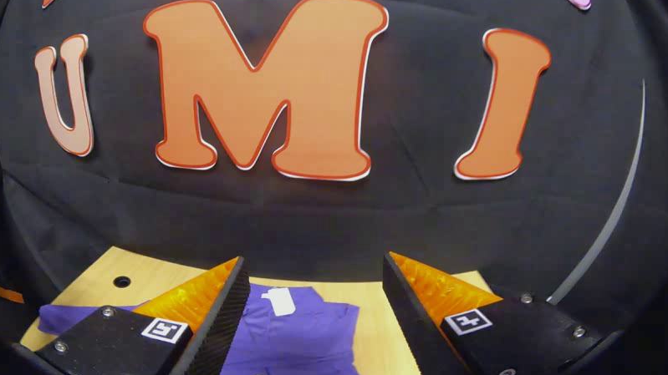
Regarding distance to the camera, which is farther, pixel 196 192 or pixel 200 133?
pixel 196 192

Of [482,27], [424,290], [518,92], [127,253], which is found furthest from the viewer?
[127,253]

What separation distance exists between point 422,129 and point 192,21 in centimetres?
37.7

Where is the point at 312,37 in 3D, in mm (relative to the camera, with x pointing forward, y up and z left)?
(284, 212, 23)

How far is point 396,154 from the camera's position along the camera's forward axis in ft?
1.31

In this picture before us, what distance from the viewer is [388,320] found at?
540 mm

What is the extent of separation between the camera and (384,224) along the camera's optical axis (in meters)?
0.50

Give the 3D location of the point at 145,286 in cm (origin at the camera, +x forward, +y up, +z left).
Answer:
(51.8, -31.7, 46.9)

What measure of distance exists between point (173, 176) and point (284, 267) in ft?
1.11

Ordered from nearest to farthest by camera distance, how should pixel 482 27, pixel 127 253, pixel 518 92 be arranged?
pixel 482 27
pixel 518 92
pixel 127 253

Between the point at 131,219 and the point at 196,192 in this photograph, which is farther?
the point at 131,219

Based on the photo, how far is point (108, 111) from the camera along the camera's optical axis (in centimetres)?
32.4

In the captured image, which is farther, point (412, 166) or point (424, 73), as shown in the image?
point (412, 166)

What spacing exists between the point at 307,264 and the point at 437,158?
37.6 cm

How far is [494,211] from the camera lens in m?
0.50

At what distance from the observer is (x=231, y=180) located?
0.41 metres

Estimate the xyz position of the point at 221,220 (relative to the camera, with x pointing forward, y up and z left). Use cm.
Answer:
(47.9, -7.8, 21.4)

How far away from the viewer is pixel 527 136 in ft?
1.29

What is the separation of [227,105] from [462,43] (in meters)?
0.35

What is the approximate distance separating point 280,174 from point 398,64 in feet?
0.83

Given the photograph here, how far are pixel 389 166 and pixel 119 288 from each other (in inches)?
28.71

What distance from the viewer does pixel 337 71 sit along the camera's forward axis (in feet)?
1.03

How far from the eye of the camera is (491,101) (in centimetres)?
35.1
